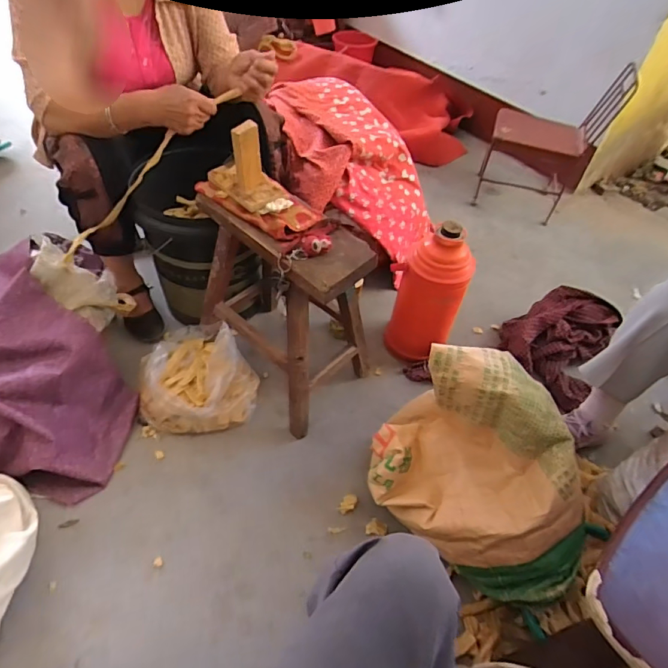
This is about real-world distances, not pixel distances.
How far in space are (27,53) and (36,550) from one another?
3.090 ft

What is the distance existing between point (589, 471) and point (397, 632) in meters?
0.825

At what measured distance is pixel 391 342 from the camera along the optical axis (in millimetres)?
1200

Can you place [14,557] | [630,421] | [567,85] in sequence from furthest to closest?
1. [567,85]
2. [630,421]
3. [14,557]

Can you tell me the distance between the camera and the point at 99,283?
1.060 metres

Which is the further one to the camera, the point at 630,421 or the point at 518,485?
the point at 630,421

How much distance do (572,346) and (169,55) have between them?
121.0cm

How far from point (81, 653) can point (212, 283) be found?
69.9 cm

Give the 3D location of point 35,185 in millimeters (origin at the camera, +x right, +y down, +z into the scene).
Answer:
(-1057, -526, 1637)

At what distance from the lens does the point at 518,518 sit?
2.397 feet

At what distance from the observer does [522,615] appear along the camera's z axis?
2.607 ft

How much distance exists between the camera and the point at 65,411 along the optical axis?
96.0cm

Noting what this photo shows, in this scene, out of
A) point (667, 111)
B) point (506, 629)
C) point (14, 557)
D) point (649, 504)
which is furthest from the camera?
point (667, 111)

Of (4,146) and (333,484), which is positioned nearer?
(333,484)

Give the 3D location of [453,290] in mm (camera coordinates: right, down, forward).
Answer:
(261, -95, 1011)

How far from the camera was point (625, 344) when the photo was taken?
864mm

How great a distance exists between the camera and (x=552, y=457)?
0.731m

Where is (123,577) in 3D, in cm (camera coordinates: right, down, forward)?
(-38.5, 44.5, 84.4)

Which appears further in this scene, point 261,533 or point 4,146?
point 4,146

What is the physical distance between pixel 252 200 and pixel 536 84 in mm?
1444

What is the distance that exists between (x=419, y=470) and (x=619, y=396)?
0.432 metres

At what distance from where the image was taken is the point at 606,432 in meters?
1.093

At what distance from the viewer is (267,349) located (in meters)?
0.991
